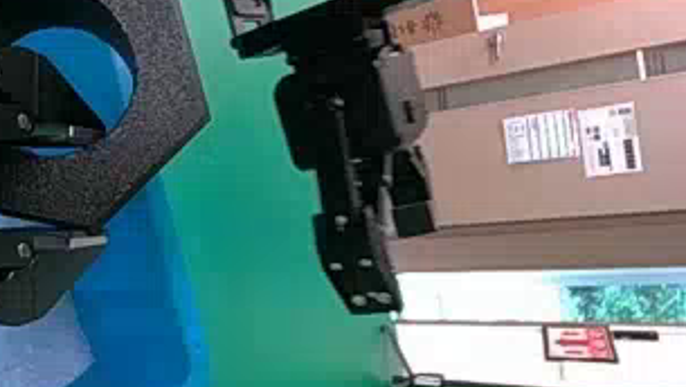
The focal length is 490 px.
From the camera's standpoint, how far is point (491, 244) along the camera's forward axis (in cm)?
244.2

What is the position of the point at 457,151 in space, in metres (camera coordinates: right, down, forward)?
(0.550, -0.203, 2.410)

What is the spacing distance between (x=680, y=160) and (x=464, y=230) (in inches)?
36.67

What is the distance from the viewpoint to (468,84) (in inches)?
96.69

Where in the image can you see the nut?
[160, 57]

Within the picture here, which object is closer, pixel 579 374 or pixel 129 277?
pixel 129 277

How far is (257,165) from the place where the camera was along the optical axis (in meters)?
0.64

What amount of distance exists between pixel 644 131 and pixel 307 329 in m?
2.00

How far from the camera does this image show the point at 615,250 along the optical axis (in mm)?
2267

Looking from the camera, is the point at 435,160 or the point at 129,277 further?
the point at 435,160

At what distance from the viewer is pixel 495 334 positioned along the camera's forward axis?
1.50 m

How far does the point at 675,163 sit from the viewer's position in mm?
2126

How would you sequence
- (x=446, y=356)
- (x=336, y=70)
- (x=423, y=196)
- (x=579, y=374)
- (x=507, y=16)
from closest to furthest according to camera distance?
(x=336, y=70), (x=423, y=196), (x=579, y=374), (x=446, y=356), (x=507, y=16)

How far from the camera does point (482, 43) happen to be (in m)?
2.37

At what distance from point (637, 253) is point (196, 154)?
2270 mm

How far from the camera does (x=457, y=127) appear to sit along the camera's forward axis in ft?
7.86

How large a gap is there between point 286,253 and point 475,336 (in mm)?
998

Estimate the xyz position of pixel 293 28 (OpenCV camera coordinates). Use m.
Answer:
(-0.023, -0.077, 0.223)
